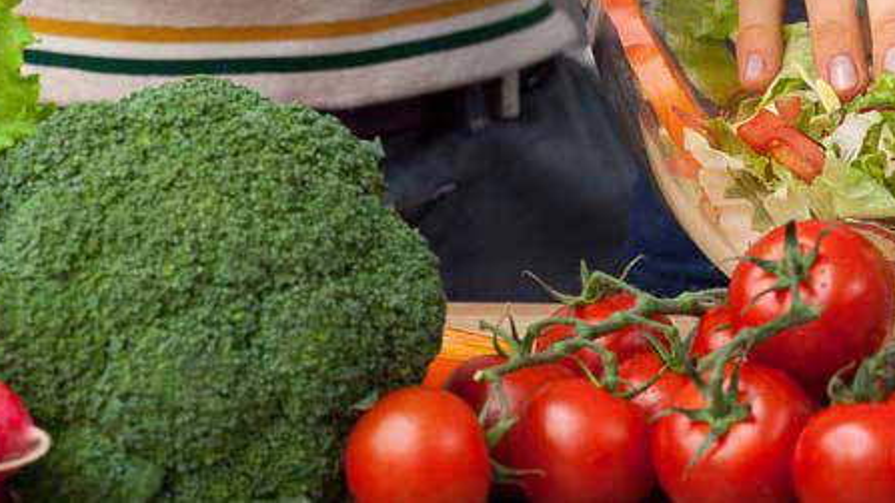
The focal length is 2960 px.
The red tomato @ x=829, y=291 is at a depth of 82.1 cm.
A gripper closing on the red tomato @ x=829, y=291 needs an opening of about 4.5 cm.
